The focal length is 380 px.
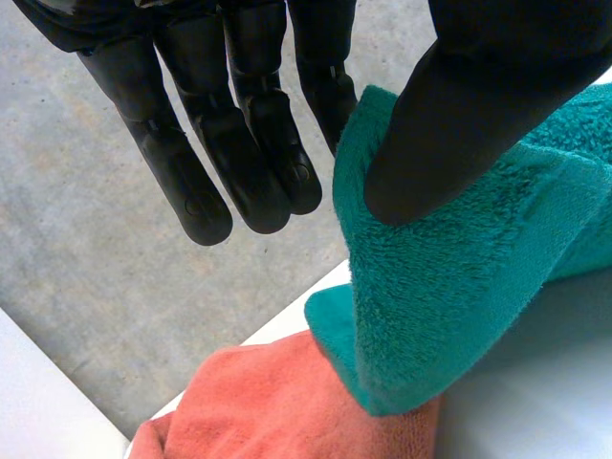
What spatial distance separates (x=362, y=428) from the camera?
0.23 meters

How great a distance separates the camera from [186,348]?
2.019 ft

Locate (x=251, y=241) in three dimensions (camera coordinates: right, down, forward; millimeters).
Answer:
(-94, 15, 631)

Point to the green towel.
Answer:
(449, 297)

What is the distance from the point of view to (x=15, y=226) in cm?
55.1

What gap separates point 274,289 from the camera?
64.4 centimetres

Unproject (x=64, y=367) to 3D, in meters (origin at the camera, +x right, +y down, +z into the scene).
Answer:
(-0.374, 0.208, 0.574)

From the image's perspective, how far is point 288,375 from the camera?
1.275ft

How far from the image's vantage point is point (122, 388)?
0.60m

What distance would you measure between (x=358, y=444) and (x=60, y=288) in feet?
1.76

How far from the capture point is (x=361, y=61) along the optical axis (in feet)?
2.17

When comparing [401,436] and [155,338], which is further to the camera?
[155,338]

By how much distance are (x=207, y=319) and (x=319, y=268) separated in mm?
209

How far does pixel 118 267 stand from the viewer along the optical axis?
586 millimetres

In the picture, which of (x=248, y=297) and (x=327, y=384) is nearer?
(x=327, y=384)

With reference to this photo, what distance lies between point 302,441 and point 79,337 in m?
0.47

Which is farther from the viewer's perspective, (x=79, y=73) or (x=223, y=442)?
(x=79, y=73)

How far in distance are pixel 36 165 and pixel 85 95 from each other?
0.421 ft
